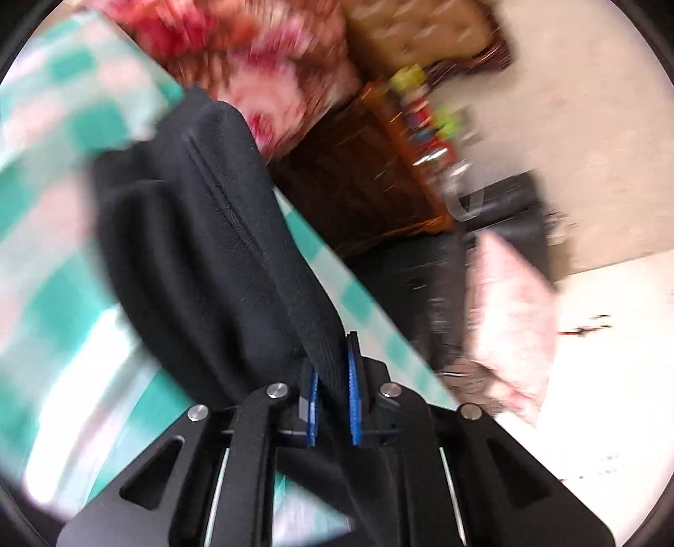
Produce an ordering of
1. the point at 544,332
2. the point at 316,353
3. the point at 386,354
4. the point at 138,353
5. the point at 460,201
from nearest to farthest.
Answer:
the point at 316,353 → the point at 138,353 → the point at 386,354 → the point at 544,332 → the point at 460,201

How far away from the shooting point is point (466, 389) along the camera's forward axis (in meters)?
0.79

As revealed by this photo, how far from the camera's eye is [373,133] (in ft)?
2.22

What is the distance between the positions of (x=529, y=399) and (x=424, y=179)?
983 millimetres

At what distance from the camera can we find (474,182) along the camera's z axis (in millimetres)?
1086

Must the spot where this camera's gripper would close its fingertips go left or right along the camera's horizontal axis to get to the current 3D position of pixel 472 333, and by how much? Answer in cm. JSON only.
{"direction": "right", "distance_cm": 41.2}

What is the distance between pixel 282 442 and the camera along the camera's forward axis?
0.07m

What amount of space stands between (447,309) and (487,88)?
3.054 ft

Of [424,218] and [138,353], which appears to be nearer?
[138,353]

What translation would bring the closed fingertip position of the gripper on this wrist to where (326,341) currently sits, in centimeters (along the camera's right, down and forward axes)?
(-0.3, -0.9, -2.9)

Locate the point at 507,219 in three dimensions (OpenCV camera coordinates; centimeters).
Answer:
(71.9, -24.2, 89.2)

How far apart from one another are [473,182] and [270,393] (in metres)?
1.33

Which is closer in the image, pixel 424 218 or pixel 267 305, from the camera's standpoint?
pixel 267 305

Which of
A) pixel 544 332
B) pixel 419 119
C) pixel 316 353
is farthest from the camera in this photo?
pixel 419 119

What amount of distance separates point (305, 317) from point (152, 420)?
14.6cm

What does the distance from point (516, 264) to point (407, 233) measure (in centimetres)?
43.0

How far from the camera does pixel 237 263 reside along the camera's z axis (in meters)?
0.15

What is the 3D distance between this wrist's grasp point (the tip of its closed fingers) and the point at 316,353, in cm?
3.3

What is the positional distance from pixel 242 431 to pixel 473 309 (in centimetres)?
82.6

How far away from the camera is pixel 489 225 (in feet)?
3.03

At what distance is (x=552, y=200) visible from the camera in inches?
36.98

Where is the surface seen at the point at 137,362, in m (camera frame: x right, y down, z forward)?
(-0.136, 0.059, 0.133)

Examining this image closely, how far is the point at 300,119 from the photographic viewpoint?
535 mm

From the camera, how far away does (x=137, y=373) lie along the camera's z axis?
13.1 centimetres

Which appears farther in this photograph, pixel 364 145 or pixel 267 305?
pixel 364 145

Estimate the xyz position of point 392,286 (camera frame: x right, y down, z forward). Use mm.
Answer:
(193, 32, 856)

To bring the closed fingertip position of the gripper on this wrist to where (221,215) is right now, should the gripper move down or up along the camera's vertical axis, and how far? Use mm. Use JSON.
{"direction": "up", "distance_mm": 73}
